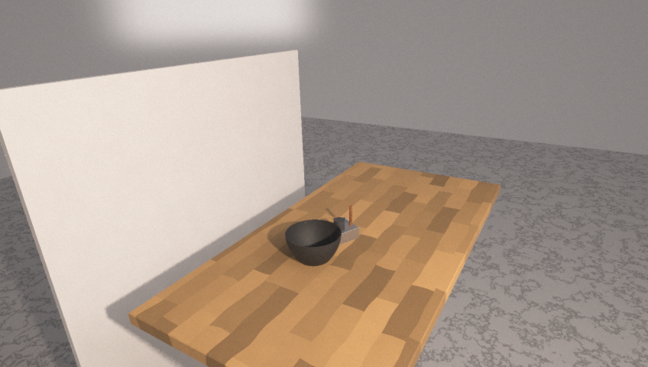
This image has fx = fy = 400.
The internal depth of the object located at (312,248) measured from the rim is 6.4 centimeters.
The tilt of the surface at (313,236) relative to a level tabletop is 63 degrees.
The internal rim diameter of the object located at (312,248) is 13.2 centimeters.
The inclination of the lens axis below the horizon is 22 degrees.
